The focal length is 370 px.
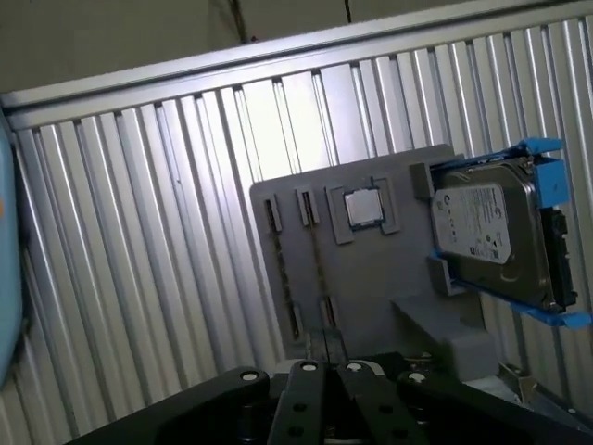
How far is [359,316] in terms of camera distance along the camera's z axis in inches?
14.45

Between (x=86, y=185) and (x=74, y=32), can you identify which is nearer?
(x=86, y=185)

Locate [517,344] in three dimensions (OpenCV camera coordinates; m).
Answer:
(0.235, 0.125, 0.386)

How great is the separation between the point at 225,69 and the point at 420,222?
0.24 m

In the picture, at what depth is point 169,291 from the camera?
0.36 m

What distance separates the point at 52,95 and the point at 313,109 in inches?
9.80

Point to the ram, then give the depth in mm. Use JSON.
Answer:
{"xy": [318, 265], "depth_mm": 361}

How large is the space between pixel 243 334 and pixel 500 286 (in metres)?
0.24

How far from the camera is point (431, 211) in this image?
13.99 inches

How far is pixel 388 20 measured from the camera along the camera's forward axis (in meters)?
0.35

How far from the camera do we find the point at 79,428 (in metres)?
0.37

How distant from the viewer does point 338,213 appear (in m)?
0.35

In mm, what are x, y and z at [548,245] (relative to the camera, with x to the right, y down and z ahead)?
(155, 11, 223)

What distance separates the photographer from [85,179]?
35.2 centimetres

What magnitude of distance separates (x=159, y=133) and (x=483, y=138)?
324mm

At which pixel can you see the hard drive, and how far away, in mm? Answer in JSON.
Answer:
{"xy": [486, 237], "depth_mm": 273}

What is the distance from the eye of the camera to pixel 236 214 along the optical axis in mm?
362

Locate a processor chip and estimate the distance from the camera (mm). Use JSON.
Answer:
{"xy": [362, 207], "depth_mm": 349}

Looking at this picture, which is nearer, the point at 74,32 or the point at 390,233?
the point at 390,233
